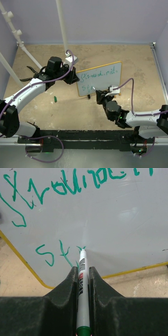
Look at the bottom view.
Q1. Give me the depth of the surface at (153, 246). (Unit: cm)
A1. 20.3 centimetres or so.

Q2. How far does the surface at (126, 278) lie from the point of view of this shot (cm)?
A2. Depth: 25.4 centimetres.

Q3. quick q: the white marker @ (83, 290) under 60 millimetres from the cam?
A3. no

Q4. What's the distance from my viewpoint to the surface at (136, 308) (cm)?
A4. 3.8 centimetres, roughly.

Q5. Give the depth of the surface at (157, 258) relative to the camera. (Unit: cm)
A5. That's 21.4 centimetres.

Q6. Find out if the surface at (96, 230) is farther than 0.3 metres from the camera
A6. no

